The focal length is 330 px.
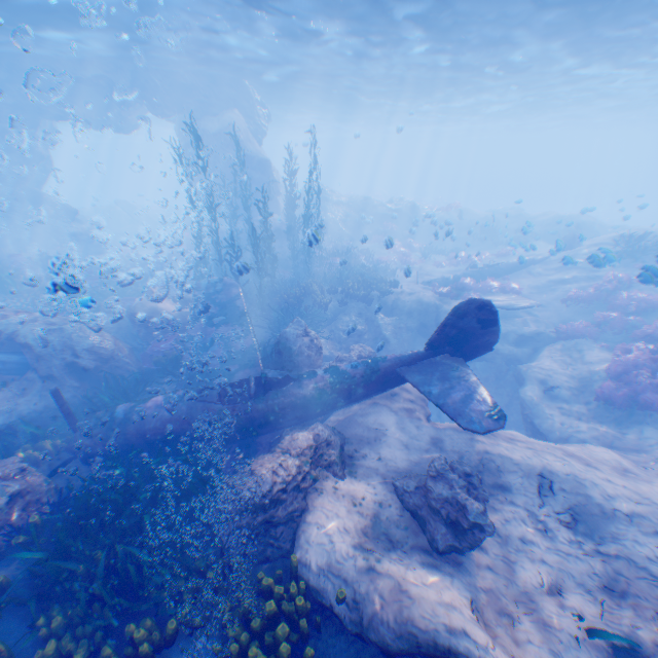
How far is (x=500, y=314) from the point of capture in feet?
57.3

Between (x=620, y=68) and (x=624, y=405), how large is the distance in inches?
1010

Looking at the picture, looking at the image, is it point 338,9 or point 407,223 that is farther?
point 407,223

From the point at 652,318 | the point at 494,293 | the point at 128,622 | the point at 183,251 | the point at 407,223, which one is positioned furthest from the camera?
the point at 407,223

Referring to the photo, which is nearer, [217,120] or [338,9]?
[338,9]

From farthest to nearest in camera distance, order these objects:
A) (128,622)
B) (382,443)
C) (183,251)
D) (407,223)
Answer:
(407,223), (183,251), (382,443), (128,622)

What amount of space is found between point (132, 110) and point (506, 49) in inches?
1015

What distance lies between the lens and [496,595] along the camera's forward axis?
5145 mm

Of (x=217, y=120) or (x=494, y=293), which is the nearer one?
(x=494, y=293)

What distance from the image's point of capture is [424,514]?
5832mm

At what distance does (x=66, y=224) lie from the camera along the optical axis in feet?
82.4

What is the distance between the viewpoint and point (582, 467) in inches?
262

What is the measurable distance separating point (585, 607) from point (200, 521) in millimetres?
6676

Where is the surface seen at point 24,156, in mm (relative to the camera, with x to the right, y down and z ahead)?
(-21687, -12252, 23406)

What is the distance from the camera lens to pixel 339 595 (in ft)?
16.2

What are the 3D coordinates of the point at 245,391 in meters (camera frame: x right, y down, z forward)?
(-2.22, 1.65, 8.72)

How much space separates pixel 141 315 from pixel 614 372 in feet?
56.9

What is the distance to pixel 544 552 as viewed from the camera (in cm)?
573

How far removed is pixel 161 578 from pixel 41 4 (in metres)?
21.3

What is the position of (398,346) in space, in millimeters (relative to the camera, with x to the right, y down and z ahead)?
(3504, 908, 16609)

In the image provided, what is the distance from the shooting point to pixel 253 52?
1911 cm

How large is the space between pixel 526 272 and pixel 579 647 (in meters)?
19.6

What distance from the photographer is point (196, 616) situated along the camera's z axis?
16.2 feet
